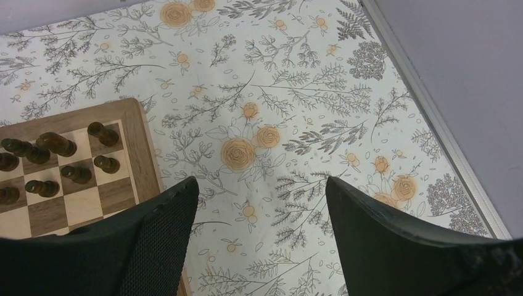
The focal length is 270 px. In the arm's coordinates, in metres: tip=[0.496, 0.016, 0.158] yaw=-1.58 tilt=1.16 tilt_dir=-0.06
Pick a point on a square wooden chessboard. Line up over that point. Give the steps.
Square wooden chessboard: pixel (39, 216)
Spot straight below the gripper: (248, 205)
Error right in the image: about -0.196 m
Error up in the image: about -0.015 m
Image right, in the arm's axes = (cos(yaw), sin(yaw)) = (cos(-1.58), sin(-1.58)) = (-0.009, -1.000)
Image up, in the arm's axes = (-sin(yaw), cos(yaw)) = (1.000, -0.009)
Move = error right * image right + error up * image up = -0.196 * (-0.009, -1.000) + (-0.015) * (1.000, -0.009) = (-0.013, 0.196) m
Goal = tip + move = (0.496, 0.016) + (-0.013, 0.196) = (0.483, 0.212) m
Length of the move = sqrt((-0.013)^2 + 0.196^2) = 0.196 m
Already lined up (within 0.02 m)? 0.196 >= 0.02, so no
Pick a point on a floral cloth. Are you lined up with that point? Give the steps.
Floral cloth: pixel (262, 79)
Spot straight below the gripper: (248, 205)
Error right in the image: about 0.015 m
Error up in the image: about 0.155 m
Image right, in the arm's axes = (cos(yaw), sin(yaw)) = (cos(-1.58), sin(-1.58)) = (-0.009, -1.000)
Image up, in the arm's axes = (-sin(yaw), cos(yaw)) = (1.000, -0.009)
Move = error right * image right + error up * image up = 0.015 * (-0.009, -1.000) + 0.155 * (1.000, -0.009) = (0.155, -0.016) m
Goal = tip + move = (0.496, 0.016) + (0.155, -0.016) = (0.651, 0.000) m
Length of the move = sqrt(0.155^2 + (-0.016)^2) = 0.156 m
Lined up (within 0.02 m)? 0.156 >= 0.02, so no
